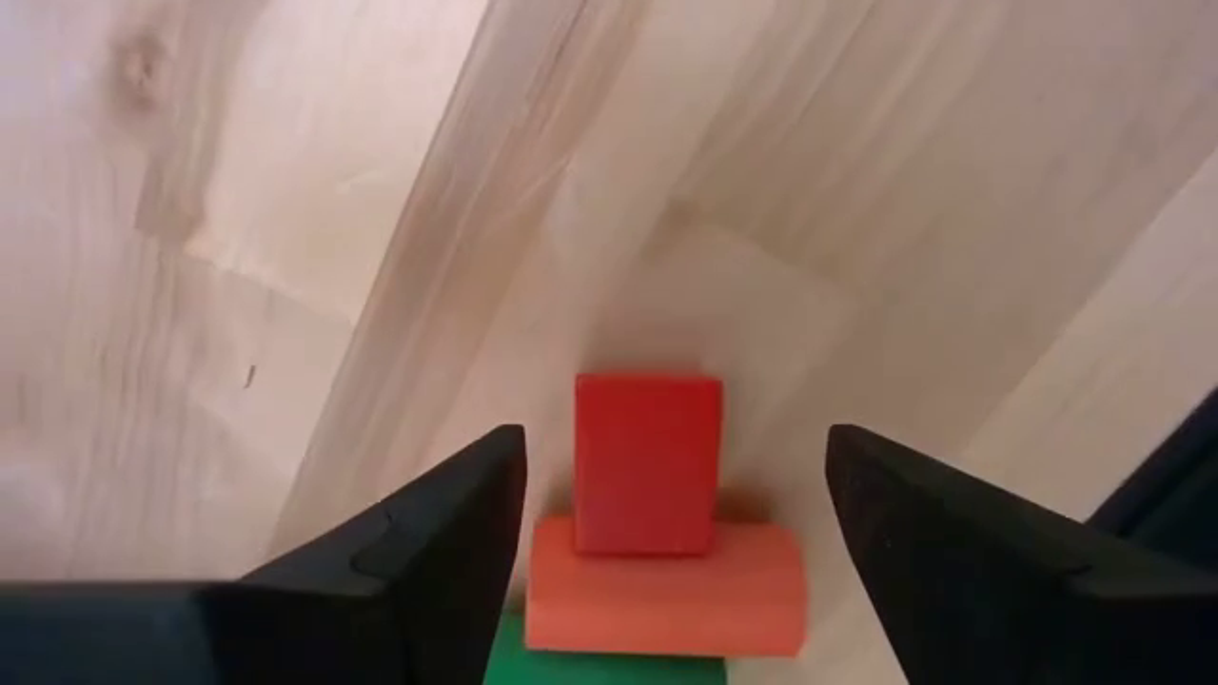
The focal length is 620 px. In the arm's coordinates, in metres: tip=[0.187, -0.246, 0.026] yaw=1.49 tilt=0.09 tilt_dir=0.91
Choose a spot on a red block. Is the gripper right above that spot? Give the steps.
Red block: pixel (648, 463)
Going straight down, the gripper lands at: (662, 429)
Gap right in the image ~ -0.002 m
Gap up in the image ~ -0.007 m
Image right, in the arm's axes = (cos(yaw), sin(yaw)) = (cos(1.49), sin(1.49)) = (0.081, 0.997)
Image up, in the arm's axes = (-sin(yaw), cos(yaw)) = (-0.997, 0.081)
Move = gap right * image right + gap up * image up = -0.002 * (0.081, 0.997) + (-0.007) * (-0.997, 0.081) = (0.007, -0.003) m
Goal = tip + move = (0.187, -0.246) + (0.007, -0.003) = (0.194, -0.249) m
Distance to move = sqrt(0.007**2 + (-0.003)**2) = 0.008 m
Lined up (within 0.02 m)? 0.008 < 0.02, so yes
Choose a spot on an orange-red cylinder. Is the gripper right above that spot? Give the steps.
Orange-red cylinder: pixel (667, 588)
Going straight down, the gripper lands at: (662, 429)
Gap right in the image ~ 0.001 m
Gap up in the image ~ -0.034 m
Image right, in the arm's axes = (cos(yaw), sin(yaw)) = (cos(1.49), sin(1.49)) = (0.081, 0.997)
Image up, in the arm's axes = (-sin(yaw), cos(yaw)) = (-0.997, 0.081)
Move = gap right * image right + gap up * image up = 0.001 * (0.081, 0.997) + (-0.034) * (-0.997, 0.081) = (0.034, -0.002) m
Goal = tip + move = (0.187, -0.246) + (0.034, -0.002) = (0.221, -0.248) m
Distance to move = sqrt(0.034**2 + (-0.002)**2) = 0.034 m
Lined up (within 0.02 m)? 0.034 >= 0.02, so no
